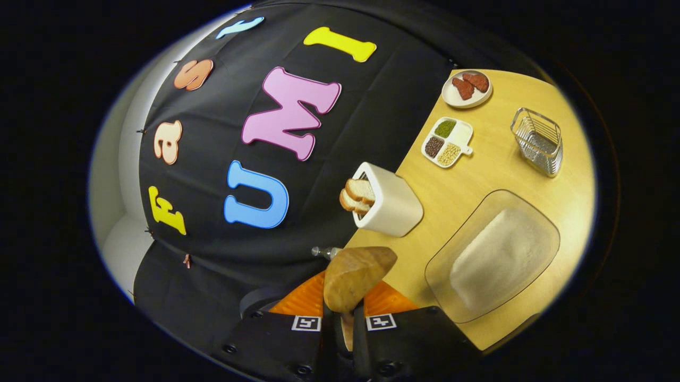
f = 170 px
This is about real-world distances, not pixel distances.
### Please determine how far apart the point at <373, 121> and the point at <475, 153> are.
approximately 41.6 cm

### Please determine how far apart the point at <346, 194> and the point at <257, 196> are.
approximately 43.4 cm

### Please determine how far apart the point at <332, 281> and the point at <380, 269> are.
approximately 2.6 cm

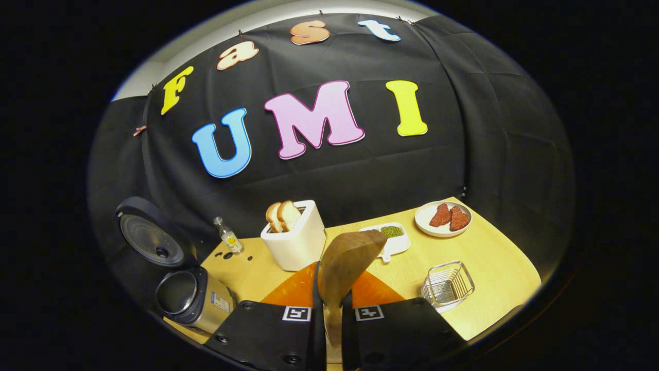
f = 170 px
### Please determine how far apart the point at <330, 83> and the point at <241, 226> are.
approximately 84.7 cm

### Please determine how far apart the wooden spoon at <344, 263> and the point at <431, 195> are.
approximately 84.2 cm

### Please determine how far apart the point at <211, 128> and the point at <324, 214> are.
approximately 70.0 cm

